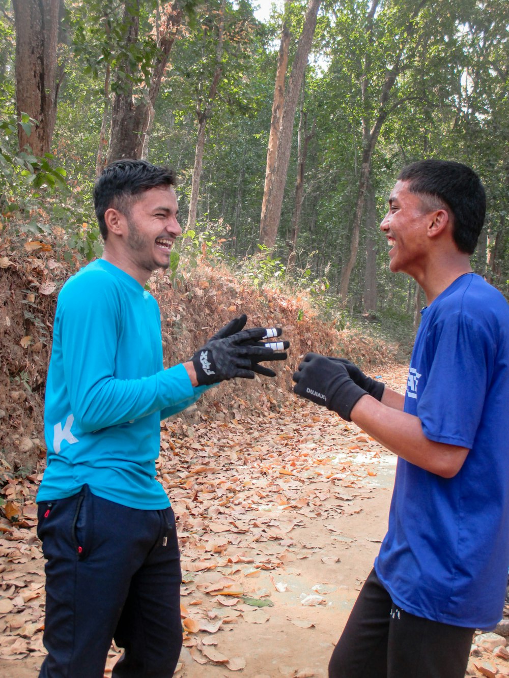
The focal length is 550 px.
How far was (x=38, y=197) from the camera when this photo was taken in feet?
23.7

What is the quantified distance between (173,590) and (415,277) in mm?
1625

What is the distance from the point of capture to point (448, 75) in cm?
2375

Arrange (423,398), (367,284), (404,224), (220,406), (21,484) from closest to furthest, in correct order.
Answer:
(423,398) < (404,224) < (21,484) < (220,406) < (367,284)

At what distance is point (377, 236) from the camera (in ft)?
97.2

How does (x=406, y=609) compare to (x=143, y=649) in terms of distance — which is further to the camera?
(x=143, y=649)

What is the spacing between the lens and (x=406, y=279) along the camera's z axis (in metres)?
45.9

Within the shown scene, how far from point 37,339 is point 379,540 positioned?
400 cm

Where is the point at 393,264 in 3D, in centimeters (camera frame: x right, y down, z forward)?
(57, -30, 224)

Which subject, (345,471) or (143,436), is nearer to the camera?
(143,436)

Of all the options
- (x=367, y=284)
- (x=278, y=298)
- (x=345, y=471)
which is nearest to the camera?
(x=345, y=471)

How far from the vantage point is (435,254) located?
81.9 inches

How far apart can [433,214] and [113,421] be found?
55.7 inches

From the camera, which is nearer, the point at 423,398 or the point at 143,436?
the point at 423,398

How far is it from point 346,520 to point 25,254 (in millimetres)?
4409

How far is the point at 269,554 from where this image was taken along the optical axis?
4.66 m

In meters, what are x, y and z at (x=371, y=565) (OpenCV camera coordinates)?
(0.95, 1.85, 4.48)

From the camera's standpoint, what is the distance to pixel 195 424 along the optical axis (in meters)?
8.28

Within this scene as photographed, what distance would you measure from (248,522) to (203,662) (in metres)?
2.07

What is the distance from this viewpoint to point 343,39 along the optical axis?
23.3 metres

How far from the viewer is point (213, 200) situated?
34.9m

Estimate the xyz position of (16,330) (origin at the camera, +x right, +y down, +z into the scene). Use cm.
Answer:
(-246, -9, 569)

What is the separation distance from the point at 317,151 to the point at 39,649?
32.0m
